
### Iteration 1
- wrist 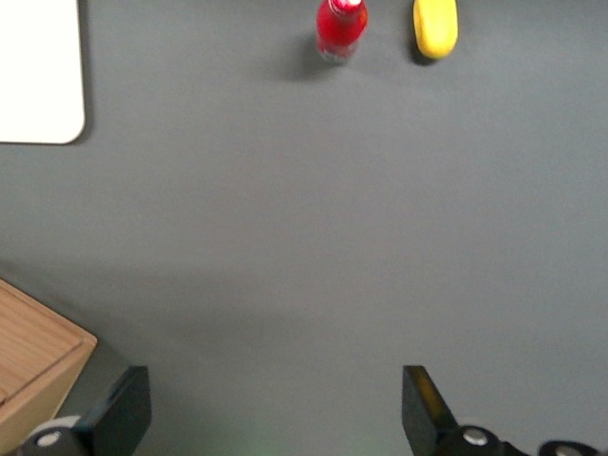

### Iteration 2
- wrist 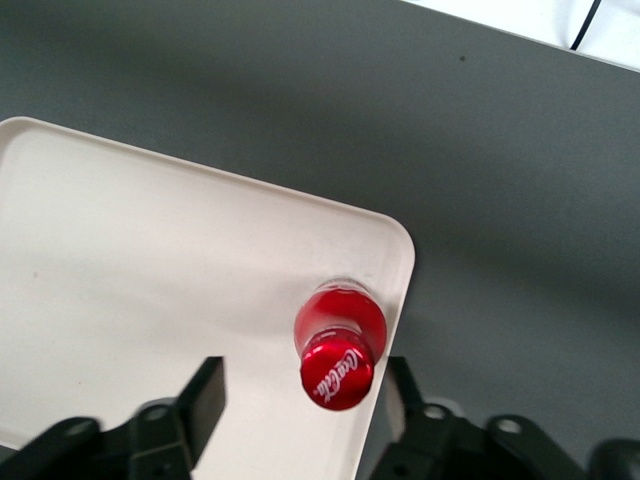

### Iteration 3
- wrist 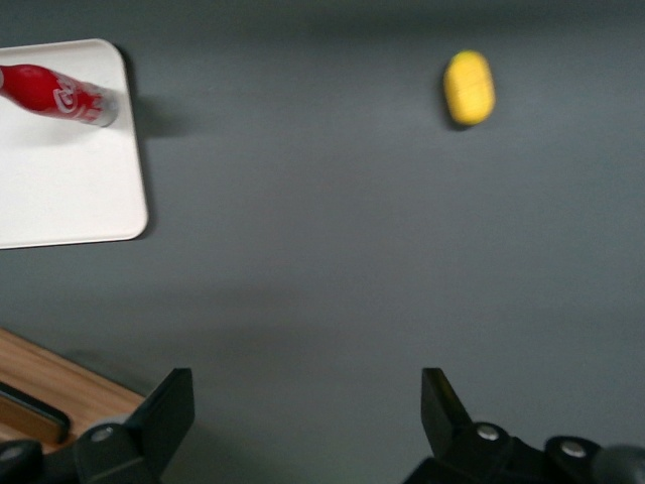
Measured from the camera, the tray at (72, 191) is 0.549 meters away.
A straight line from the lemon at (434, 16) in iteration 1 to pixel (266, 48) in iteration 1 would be 0.205 meters long.
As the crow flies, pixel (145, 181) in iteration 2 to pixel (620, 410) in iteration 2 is 0.445 meters.
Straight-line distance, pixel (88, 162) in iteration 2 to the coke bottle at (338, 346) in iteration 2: 0.297 meters.
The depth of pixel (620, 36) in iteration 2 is 0.363 meters.
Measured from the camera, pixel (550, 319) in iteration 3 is 0.561 meters away.
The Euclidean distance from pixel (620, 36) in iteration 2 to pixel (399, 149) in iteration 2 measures 0.248 meters.
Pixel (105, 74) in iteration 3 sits 0.521 meters from the camera.
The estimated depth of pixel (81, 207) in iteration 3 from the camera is 0.552 meters.
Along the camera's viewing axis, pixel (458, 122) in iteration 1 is 0.557 meters out.
